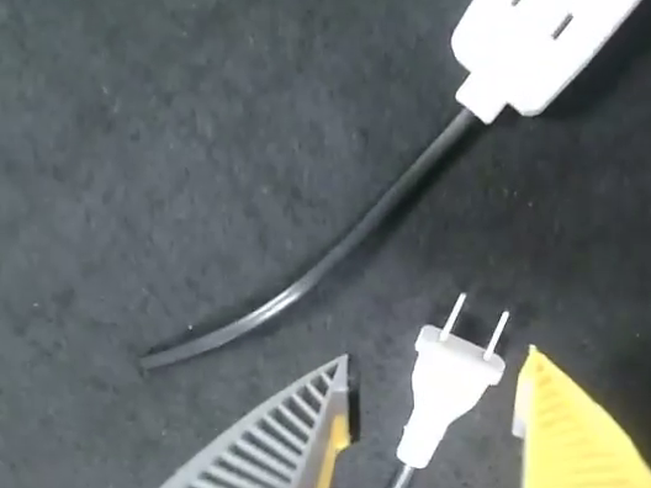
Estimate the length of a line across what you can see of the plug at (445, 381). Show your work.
Real size: about 2.0 cm
Edge pixels: (412, 376), (486, 388)
Size in pixels = sqrt((486 - 412)^2 + (388 - 376)^2) = 75 px
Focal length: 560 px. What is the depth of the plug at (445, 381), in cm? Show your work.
Distance from the camera = focal length * real size / size in pixels = 560 * 2.0 / 75 = 14.9 cm
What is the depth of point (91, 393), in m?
0.183
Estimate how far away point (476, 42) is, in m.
0.138
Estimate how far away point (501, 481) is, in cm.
16.3
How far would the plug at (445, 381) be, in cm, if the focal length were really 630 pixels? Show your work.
Distance from the camera = focal length * real size / size in pixels = 630 * 2.0 / 75 = 16.8 cm
